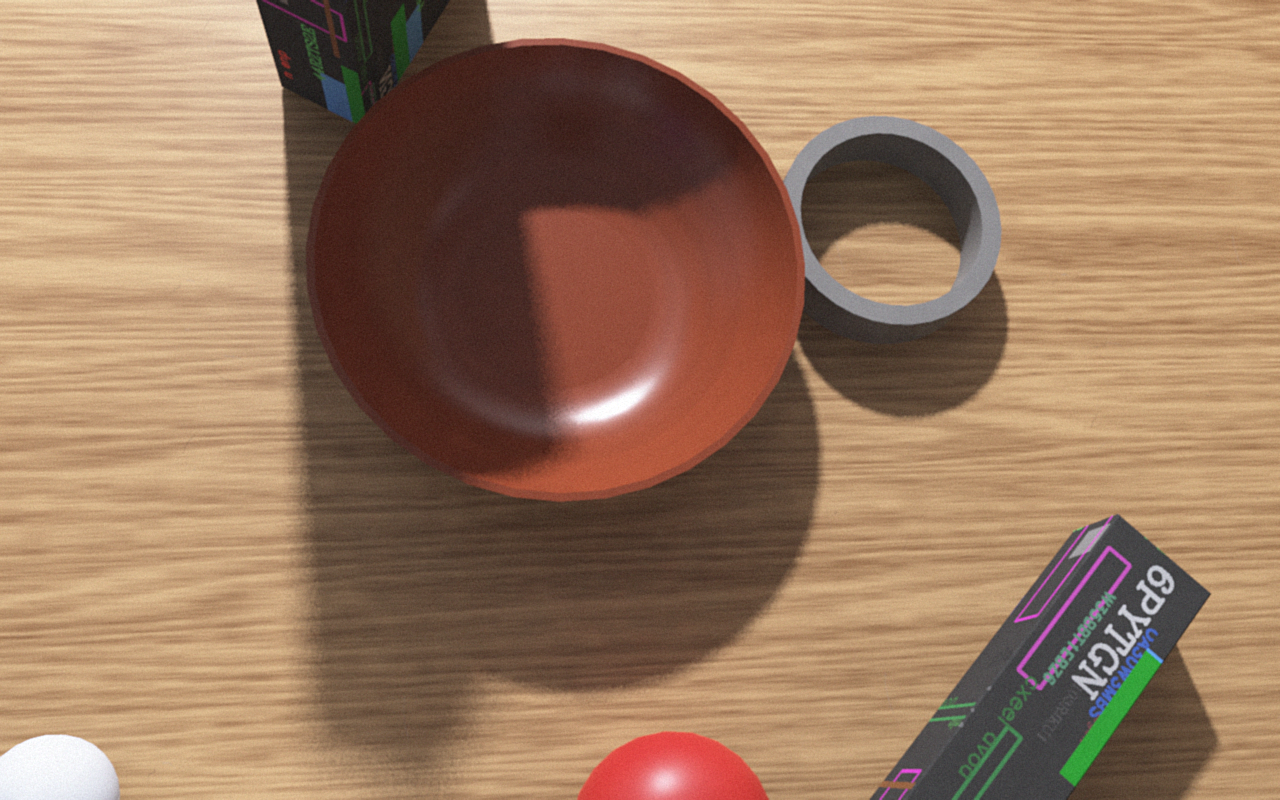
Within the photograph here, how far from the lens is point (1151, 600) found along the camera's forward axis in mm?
446

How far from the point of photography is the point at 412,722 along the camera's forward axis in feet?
1.436

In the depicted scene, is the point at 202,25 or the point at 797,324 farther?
the point at 202,25

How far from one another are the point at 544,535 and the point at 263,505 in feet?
0.344

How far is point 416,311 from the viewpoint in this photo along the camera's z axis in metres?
0.473

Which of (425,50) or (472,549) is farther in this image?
(425,50)

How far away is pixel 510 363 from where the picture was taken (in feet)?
1.562

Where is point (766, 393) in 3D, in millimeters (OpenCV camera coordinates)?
(46, -2, 442)

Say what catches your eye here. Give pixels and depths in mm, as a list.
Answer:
- bowl (555, 269): 489 mm

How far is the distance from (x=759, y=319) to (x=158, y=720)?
0.262 meters

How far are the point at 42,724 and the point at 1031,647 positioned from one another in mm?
348

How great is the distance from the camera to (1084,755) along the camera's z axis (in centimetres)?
42.7

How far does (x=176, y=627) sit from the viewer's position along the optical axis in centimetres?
43.7

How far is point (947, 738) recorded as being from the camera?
0.425 meters

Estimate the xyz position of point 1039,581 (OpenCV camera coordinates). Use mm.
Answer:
(156, 71, 475)

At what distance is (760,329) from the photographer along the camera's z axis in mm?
466

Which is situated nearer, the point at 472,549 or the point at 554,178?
the point at 472,549

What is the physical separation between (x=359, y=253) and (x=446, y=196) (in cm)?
4.7
